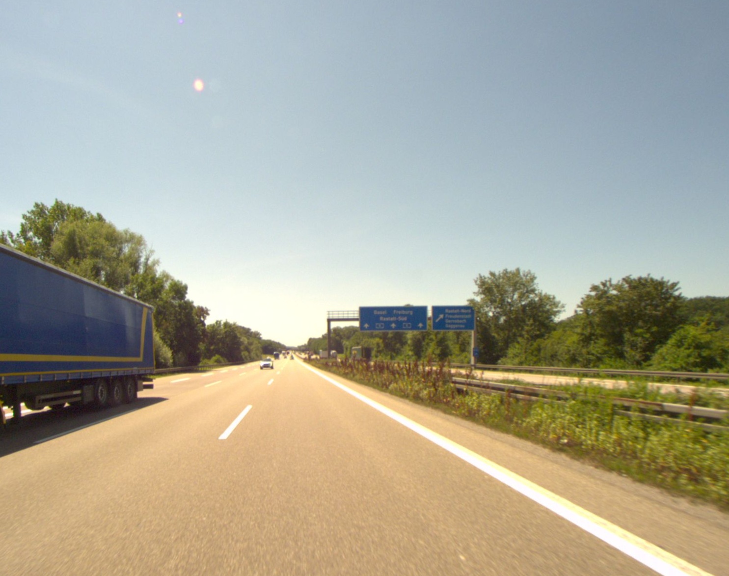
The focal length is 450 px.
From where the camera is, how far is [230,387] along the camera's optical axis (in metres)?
23.7

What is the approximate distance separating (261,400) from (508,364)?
4858cm

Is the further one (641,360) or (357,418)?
(641,360)

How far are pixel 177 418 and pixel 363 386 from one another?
1255cm

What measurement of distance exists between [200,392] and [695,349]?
33423 mm

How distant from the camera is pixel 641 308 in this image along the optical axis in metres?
41.6

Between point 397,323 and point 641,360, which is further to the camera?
point 397,323

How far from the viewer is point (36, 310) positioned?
9.42 meters

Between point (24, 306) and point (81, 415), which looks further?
point (81, 415)

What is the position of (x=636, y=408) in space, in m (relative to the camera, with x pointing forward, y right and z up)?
(7.48, 4.00, -1.89)

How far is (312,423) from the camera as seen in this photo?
10542 mm

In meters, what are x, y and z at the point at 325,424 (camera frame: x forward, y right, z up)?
(10.31, -0.97, -3.23)

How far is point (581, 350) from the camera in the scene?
151 feet

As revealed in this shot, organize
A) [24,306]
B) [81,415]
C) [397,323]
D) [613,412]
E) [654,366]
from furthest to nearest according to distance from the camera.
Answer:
[397,323] → [654,366] → [81,415] → [24,306] → [613,412]

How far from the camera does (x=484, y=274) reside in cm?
6645

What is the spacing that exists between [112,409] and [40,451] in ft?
23.1

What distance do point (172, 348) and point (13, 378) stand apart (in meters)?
51.8

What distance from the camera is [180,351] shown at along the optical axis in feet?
187

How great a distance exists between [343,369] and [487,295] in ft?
127

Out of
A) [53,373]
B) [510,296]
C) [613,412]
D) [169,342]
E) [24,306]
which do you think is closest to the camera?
[613,412]

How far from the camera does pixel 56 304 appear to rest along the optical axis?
10393 mm

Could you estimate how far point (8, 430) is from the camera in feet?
25.6

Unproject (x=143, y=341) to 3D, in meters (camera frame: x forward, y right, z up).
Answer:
(16.89, -9.10, -2.09)
